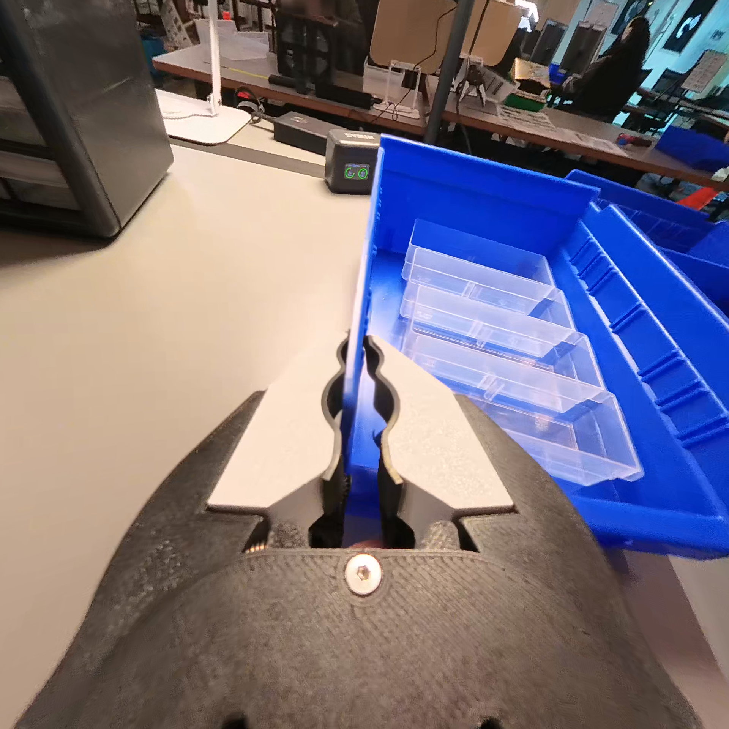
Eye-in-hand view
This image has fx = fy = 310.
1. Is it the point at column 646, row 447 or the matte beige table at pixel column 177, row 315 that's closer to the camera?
the point at column 646, row 447
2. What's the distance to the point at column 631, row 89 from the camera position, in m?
2.740 m
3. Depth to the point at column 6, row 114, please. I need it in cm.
20.3 cm
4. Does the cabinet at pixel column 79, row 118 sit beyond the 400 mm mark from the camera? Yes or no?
no
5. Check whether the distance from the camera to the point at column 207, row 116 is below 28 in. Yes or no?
yes
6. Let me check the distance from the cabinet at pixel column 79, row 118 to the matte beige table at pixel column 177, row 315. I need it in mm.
152 mm
